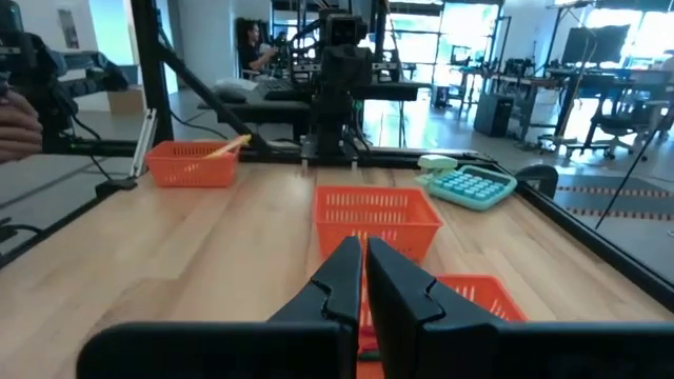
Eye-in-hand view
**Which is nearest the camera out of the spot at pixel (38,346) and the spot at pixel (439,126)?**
spot at pixel (38,346)

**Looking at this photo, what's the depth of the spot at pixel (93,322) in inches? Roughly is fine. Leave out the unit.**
12

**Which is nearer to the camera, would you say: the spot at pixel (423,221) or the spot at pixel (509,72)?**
spot at pixel (423,221)

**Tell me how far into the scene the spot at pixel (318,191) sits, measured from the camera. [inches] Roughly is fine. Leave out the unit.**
19

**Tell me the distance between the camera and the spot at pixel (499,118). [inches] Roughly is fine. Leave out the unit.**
165

